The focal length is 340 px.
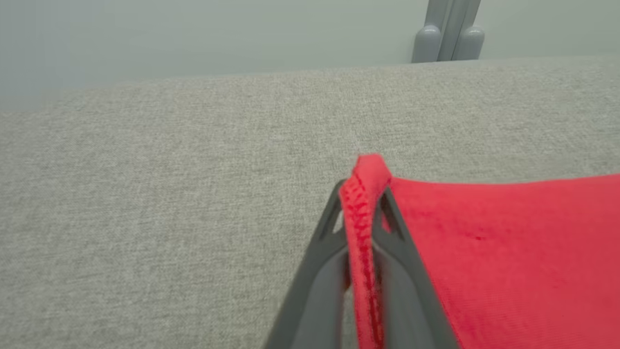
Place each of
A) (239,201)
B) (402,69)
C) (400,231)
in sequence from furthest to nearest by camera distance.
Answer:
(402,69), (239,201), (400,231)

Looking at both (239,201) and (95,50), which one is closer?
(239,201)

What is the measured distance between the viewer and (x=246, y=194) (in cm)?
16.0

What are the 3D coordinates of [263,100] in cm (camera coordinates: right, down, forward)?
(-2.8, -4.5, 20.9)

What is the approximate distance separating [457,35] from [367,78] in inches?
14.27

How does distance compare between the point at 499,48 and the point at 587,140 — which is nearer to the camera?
the point at 587,140

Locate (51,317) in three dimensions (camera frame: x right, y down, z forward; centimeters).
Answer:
(-9.5, 5.3, 13.2)

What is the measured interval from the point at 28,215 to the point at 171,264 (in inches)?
3.07

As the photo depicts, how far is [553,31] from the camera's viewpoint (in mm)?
480

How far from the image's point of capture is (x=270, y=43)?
0.51 metres

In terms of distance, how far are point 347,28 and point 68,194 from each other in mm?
423

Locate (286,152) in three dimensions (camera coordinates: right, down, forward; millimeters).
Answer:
(-12, -11, 176)

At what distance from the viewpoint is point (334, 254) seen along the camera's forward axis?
0.08 meters

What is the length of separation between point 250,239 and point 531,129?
0.16m

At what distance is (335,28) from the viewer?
1.599 feet

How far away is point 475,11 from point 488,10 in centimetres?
1.8

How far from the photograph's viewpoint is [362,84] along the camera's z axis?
0.712ft

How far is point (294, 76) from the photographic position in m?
0.23

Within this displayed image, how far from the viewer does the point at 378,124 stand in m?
0.19

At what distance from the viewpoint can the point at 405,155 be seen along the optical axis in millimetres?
170

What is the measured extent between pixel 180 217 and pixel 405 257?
11.2cm

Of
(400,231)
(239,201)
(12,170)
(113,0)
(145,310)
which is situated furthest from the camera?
(113,0)

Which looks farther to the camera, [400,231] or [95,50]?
[95,50]
